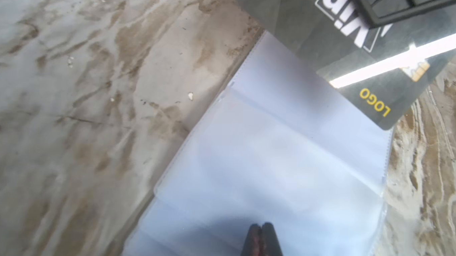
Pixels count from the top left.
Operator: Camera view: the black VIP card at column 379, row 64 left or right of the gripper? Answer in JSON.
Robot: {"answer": "right"}
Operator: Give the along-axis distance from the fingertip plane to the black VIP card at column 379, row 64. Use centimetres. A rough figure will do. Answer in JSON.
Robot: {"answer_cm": 4}
